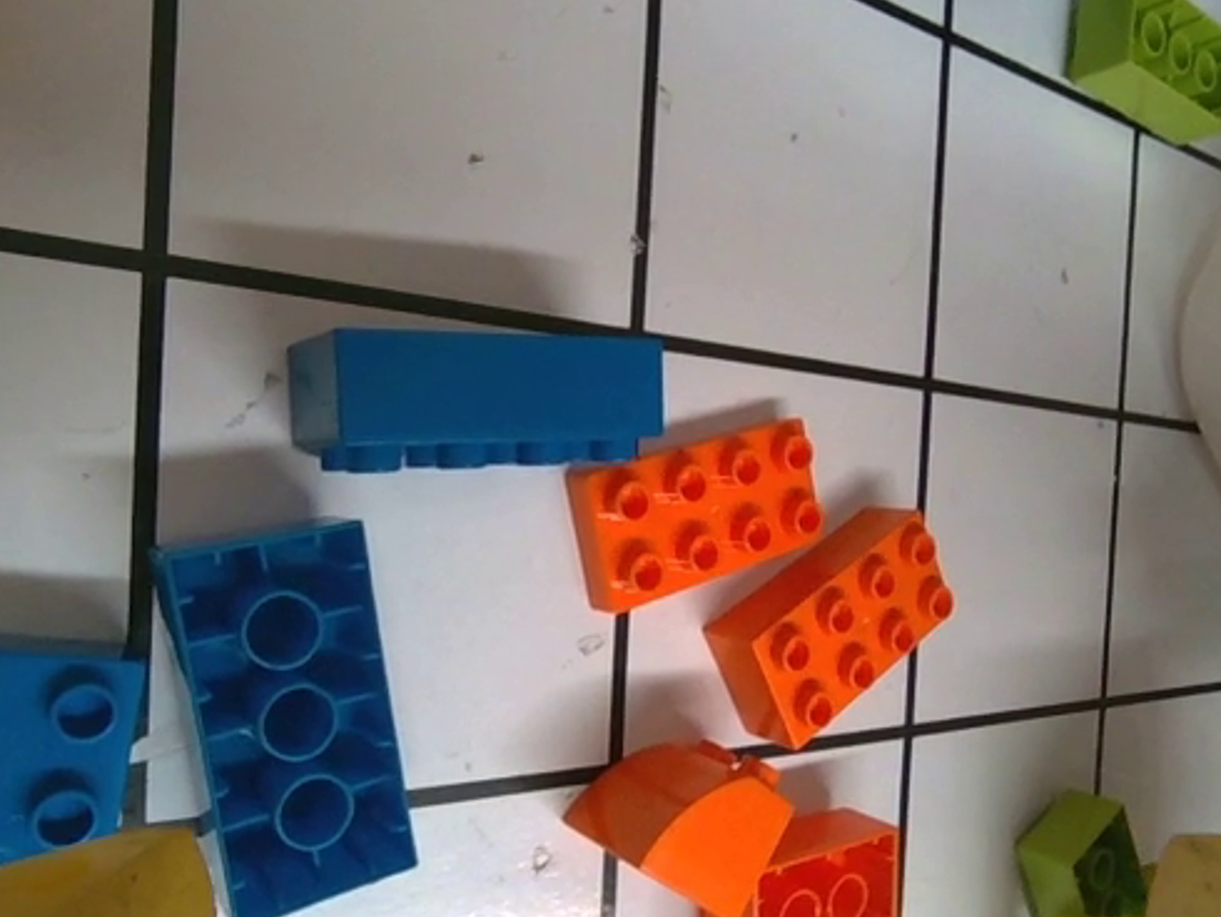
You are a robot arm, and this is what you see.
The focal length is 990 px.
In a top-to-bottom list of what's in the photo, would the orange brick located at (684, 517) be placed after the orange-red lego located at (823, 913)? -> no
When a scanner sweeps this picture from top to bottom, does it reach the orange-red lego located at (823, 913) earlier than the orange brick located at (684, 517)? -> no
